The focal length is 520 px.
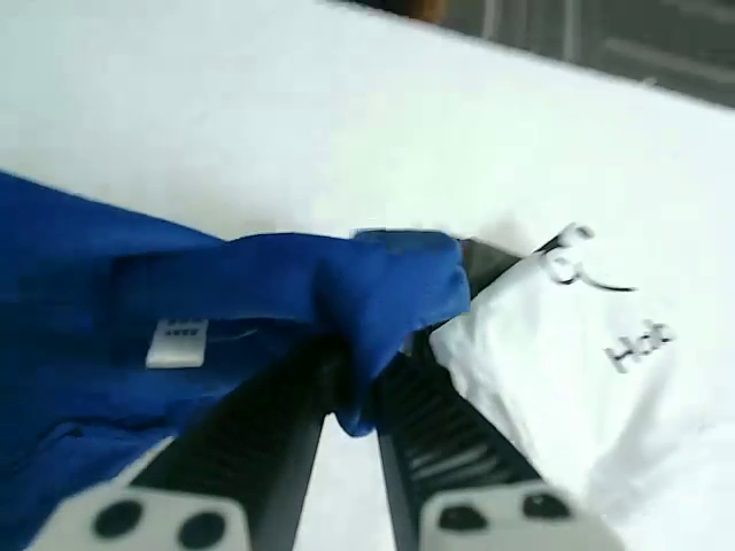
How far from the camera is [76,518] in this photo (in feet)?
0.232

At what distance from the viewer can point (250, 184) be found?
0.381m

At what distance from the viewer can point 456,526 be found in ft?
0.241

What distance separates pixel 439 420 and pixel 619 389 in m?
0.256

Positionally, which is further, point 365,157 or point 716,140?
point 716,140

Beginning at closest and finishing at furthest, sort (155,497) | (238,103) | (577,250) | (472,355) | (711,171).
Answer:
1. (155,497)
2. (472,355)
3. (577,250)
4. (238,103)
5. (711,171)

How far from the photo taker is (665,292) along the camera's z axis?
41.6 centimetres

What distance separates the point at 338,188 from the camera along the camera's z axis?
39.3 centimetres

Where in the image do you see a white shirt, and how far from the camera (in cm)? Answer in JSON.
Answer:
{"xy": [575, 346], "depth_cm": 31.6}

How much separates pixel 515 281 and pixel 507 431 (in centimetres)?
9.1

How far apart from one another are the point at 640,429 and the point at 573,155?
233 millimetres

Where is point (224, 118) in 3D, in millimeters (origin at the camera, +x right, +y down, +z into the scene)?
(-116, -119, 392)

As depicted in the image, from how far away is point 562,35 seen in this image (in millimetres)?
1601

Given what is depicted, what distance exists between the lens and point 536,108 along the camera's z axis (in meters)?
0.448

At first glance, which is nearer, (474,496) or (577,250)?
(474,496)

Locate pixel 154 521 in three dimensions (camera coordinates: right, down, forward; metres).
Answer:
(-0.031, 0.034, 0.071)

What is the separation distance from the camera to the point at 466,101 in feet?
1.434

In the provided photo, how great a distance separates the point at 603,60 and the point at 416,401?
5.829 ft
